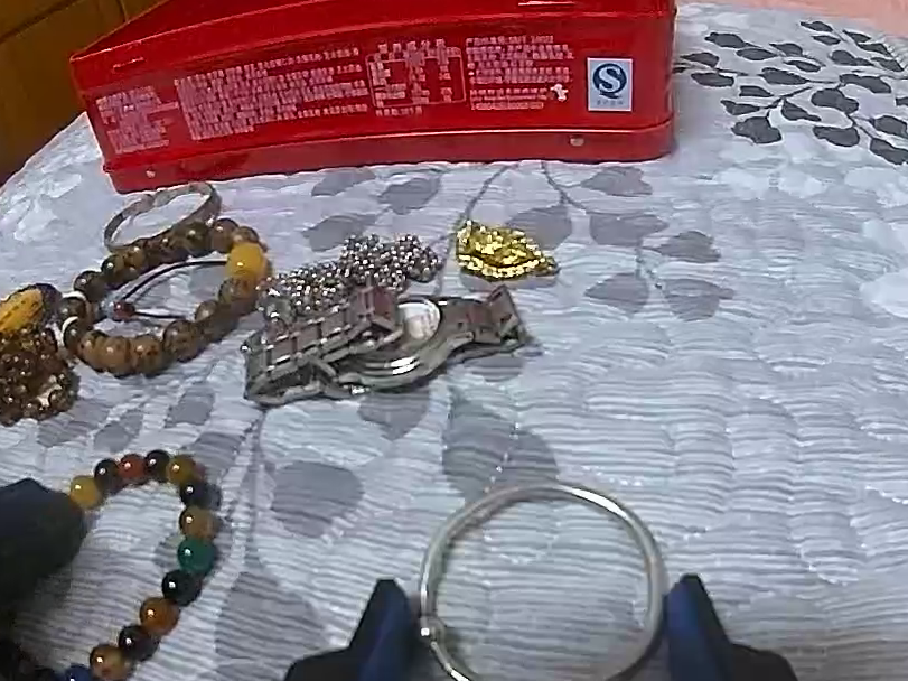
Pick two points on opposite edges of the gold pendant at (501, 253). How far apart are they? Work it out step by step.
True size ≈ 3.0 cm
Opposite edges: (455, 246), (557, 263)
Size in the image = √((557 − 455)² + (263 − 246)²) = 103 px
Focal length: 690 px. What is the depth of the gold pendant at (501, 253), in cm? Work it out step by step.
Depth = focal length × true size / size in the image = 690 × 3.0 / 103 = 20.1 cm
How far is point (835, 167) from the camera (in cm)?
22.5
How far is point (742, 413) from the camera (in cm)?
15.1
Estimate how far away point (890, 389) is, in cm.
15.4
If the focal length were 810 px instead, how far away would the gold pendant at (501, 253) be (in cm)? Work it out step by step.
Depth = focal length × true size / size in the image = 810 × 3.0 / 103 = 23.6 cm
